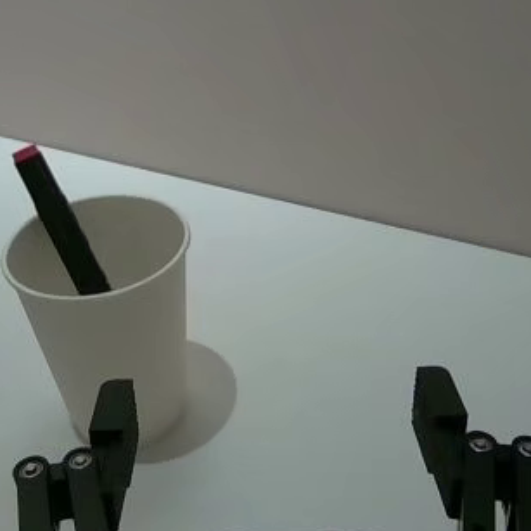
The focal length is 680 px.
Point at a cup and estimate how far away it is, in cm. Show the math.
Location: (128, 331)
Edge pixels: (28, 317), (185, 321)
Size in the image = √((185 − 28)² + (321 − 317)²) = 157 px
Physical size ≈ 7.5 cm
Depth = focal length × physical size ÷ size in the image = 680 × 7.5 ÷ 157 = 32.5 cm
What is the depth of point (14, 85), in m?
0.645
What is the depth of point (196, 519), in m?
0.332
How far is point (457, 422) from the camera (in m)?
0.156
